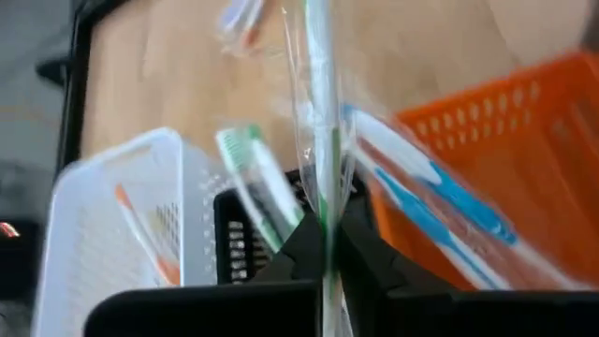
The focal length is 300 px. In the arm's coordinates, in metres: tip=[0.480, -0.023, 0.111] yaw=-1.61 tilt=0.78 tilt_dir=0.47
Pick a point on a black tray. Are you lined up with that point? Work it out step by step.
Black tray: pixel (245, 245)
Going straight down, the gripper lands at: (389, 245)
Error right in the picture: about -0.097 m
Error up in the picture: about 0.000 m
Picture right, in the arm's axes = (cos(yaw), sin(yaw)) = (cos(-1.61), sin(-1.61)) = (-0.039, -0.999)
Picture up, in the arm's axes = (-sin(yaw), cos(yaw)) = (0.999, -0.039)
Move = error right * picture right + error up * picture up = -0.097 * (-0.039, -0.999) + 0.000 * (0.999, -0.039) = (0.004, 0.097) m
Goal = tip + move = (0.480, -0.023) + (0.004, 0.097) = (0.484, 0.074) m
Length of the move = sqrt(0.004^2 + 0.097^2) = 0.097 m
Lined up (within 0.02 m)? 0.097 >= 0.02, so no
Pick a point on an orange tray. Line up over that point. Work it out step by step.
Orange tray: pixel (505, 159)
Going straight down, the gripper lands at: (389, 245)
Error right in the picture: about 0.075 m
Error up in the picture: about 0.049 m
Picture right, in the arm's axes = (cos(yaw), sin(yaw)) = (cos(-1.61), sin(-1.61)) = (-0.039, -0.999)
Picture up, in the arm's axes = (-sin(yaw), cos(yaw)) = (0.999, -0.039)
Move = error right * picture right + error up * picture up = 0.075 * (-0.039, -0.999) + 0.049 * (0.999, -0.039) = (0.046, -0.077) m
Goal = tip + move = (0.480, -0.023) + (0.046, -0.077) = (0.526, -0.100) m
Length of the move = sqrt(0.046^2 + (-0.077)^2) = 0.090 m
Lined up to begin with (within 0.02 m)? 0.090 >= 0.02, so no
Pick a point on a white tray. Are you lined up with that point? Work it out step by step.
White tray: pixel (113, 225)
Going straight down, the gripper lands at: (389, 245)
Error right in the picture: about -0.242 m
Error up in the picture: about 0.023 m
Picture right, in the arm's axes = (cos(yaw), sin(yaw)) = (cos(-1.61), sin(-1.61)) = (-0.039, -0.999)
Picture up, in the arm's axes = (-sin(yaw), cos(yaw)) = (0.999, -0.039)
Move = error right * picture right + error up * picture up = -0.242 * (-0.039, -0.999) + 0.023 * (0.999, -0.039) = (0.032, 0.241) m
Goal = tip + move = (0.480, -0.023) + (0.032, 0.241) = (0.512, 0.218) m
Length of the move = sqrt(0.032^2 + 0.241^2) = 0.243 m
Lined up (within 0.02 m)? 0.243 >= 0.02, so no
